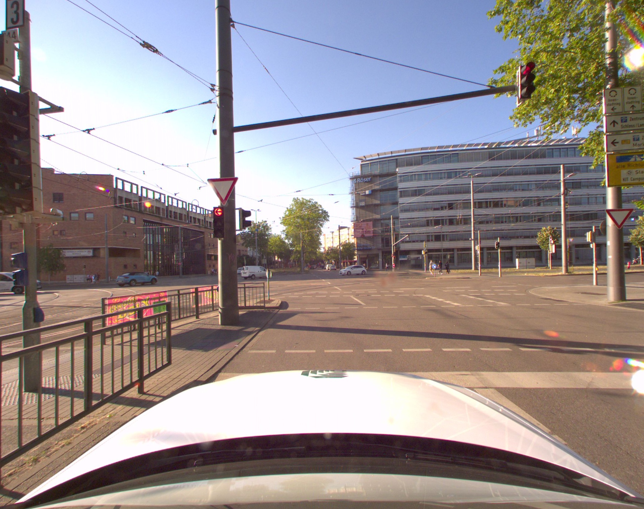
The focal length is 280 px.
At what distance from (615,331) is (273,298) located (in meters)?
11.7

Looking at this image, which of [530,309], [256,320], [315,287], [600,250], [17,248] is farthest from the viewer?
[600,250]

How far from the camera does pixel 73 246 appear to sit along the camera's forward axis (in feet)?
171

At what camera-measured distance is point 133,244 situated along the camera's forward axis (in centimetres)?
5831

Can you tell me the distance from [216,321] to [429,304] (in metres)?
7.60

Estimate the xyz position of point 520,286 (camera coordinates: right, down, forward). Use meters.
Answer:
(12.13, 1.94, 17.04)

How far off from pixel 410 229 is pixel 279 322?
56.5 metres

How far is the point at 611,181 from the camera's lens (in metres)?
10.2

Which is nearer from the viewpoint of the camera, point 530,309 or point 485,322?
point 485,322

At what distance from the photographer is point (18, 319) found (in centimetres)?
986

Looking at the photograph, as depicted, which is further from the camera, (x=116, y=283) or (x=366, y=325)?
(x=116, y=283)

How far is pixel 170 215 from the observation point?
77102 mm

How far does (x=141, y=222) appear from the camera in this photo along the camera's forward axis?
60746 mm

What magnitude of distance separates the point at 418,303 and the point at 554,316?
13.5 ft

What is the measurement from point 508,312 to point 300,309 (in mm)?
6696

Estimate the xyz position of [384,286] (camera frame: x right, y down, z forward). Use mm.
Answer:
(4254, 2155, 18943)

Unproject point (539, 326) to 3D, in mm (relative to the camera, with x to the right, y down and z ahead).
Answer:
(5223, 1722, 6680)

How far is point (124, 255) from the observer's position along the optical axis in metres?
58.8

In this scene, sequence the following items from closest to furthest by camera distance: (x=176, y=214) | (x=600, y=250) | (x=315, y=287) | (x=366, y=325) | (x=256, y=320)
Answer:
(x=366, y=325), (x=256, y=320), (x=315, y=287), (x=600, y=250), (x=176, y=214)

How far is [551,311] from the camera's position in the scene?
8.56 m

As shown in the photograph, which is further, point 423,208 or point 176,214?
point 176,214

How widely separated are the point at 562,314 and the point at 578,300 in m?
4.48

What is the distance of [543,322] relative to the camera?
7233mm
